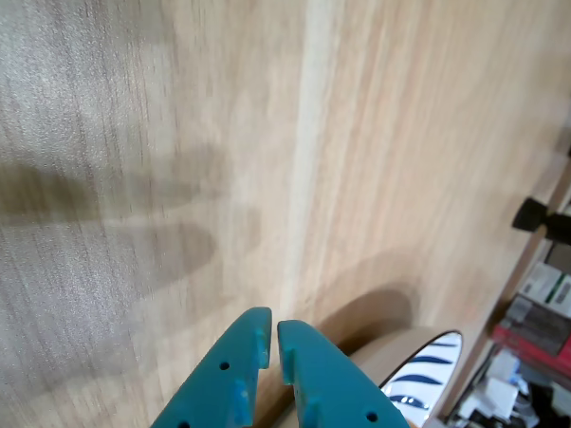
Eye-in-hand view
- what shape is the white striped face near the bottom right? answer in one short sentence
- it's a long, rounded oval.
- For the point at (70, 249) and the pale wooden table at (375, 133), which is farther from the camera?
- the pale wooden table at (375, 133)
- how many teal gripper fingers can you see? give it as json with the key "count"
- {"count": 2}
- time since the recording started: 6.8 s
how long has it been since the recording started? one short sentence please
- it's been 6.8 s since the recording started.
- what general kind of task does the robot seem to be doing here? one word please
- manipulation
